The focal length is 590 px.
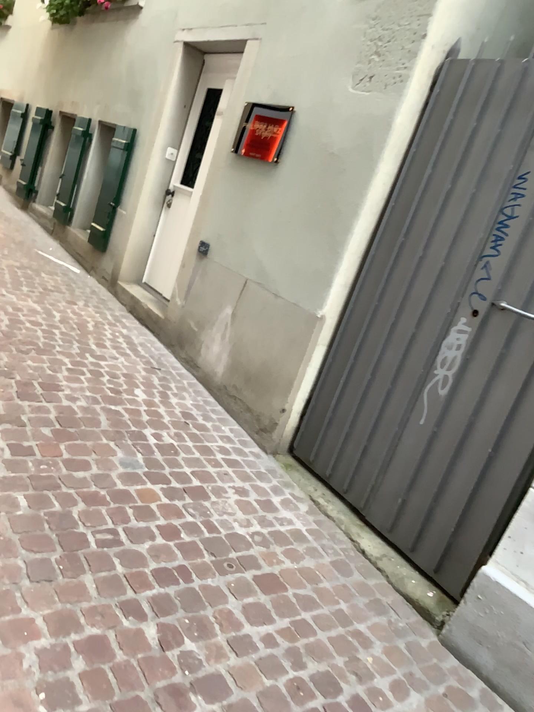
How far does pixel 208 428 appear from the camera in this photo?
313 cm

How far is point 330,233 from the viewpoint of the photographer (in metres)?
2.90

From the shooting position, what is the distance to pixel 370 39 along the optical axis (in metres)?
2.87

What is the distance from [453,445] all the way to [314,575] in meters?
0.74

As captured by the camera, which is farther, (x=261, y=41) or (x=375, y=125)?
(x=261, y=41)

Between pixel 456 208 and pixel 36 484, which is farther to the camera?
pixel 456 208

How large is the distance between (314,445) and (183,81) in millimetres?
3132

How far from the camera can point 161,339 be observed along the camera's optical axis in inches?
164

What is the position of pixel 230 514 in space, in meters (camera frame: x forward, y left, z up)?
(2.41, 0.14, -0.67)

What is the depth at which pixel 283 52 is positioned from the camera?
3.42 meters

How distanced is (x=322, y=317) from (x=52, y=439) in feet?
4.44

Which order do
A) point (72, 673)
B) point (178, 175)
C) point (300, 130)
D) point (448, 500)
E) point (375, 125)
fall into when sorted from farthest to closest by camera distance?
point (178, 175), point (300, 130), point (375, 125), point (448, 500), point (72, 673)

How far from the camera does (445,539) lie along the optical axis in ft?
7.53

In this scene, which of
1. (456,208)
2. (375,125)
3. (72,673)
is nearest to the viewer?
(72,673)

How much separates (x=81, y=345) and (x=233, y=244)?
1096 millimetres

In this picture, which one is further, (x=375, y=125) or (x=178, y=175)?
(x=178, y=175)

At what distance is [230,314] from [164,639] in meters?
2.09

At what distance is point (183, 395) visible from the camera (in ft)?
11.2

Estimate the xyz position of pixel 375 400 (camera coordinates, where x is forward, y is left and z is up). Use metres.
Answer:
(2.71, -0.50, -0.24)

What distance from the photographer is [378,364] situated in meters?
2.73

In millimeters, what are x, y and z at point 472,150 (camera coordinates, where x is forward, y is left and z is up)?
(2490, -866, 831)

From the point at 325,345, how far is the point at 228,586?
136 cm

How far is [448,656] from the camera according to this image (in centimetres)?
204
